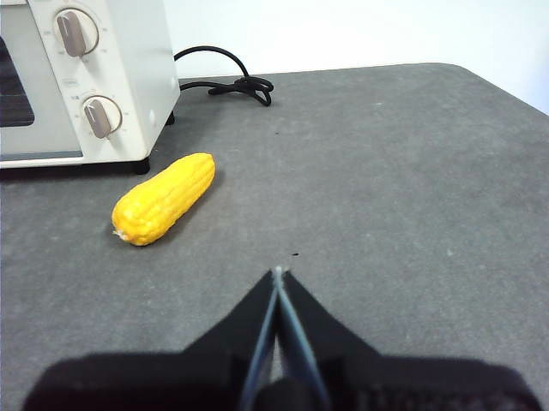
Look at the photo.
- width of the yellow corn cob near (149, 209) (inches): 1.6
